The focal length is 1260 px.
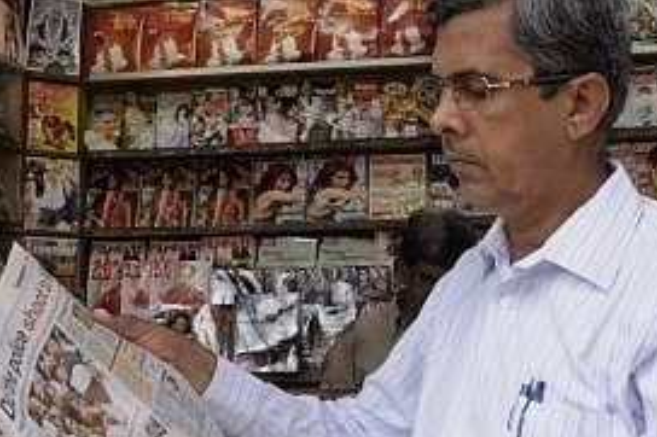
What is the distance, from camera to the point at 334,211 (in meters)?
5.13

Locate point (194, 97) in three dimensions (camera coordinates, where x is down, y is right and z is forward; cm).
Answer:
(-51, -57, 528)

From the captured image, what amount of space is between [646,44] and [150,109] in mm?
2016

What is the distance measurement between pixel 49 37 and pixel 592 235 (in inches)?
171

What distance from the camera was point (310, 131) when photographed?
16.9 feet

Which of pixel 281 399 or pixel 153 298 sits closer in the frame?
pixel 281 399

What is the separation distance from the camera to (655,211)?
1.14 metres

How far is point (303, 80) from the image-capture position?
17.1 ft

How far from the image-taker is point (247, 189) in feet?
17.1

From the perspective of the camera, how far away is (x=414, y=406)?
1.46 metres

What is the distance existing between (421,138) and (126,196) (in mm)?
1263

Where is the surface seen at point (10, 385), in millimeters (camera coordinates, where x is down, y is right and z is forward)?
(122, -232, 901)

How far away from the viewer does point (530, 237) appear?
1224 mm

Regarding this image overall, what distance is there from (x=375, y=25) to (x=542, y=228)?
13.2 ft

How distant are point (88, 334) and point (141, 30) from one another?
4293mm

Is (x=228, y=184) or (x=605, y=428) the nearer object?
(x=605, y=428)

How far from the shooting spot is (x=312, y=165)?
5203 millimetres

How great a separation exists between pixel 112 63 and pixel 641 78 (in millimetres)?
2146

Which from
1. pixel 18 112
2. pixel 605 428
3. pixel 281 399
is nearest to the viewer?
pixel 605 428

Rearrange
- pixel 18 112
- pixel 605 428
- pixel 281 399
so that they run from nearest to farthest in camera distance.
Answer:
pixel 605 428
pixel 281 399
pixel 18 112

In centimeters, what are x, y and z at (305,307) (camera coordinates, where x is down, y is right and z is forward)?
(36, -9, 508)

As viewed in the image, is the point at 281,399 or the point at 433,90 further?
the point at 433,90

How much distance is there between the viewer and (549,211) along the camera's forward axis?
3.91ft
